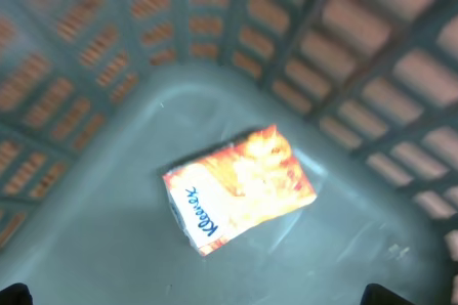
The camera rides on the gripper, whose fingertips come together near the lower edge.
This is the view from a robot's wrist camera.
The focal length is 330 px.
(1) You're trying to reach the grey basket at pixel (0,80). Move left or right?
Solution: left
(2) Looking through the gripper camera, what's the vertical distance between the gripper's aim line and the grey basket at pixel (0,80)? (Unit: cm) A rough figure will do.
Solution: up 5 cm
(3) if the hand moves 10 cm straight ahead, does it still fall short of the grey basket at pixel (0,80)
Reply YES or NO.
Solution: NO
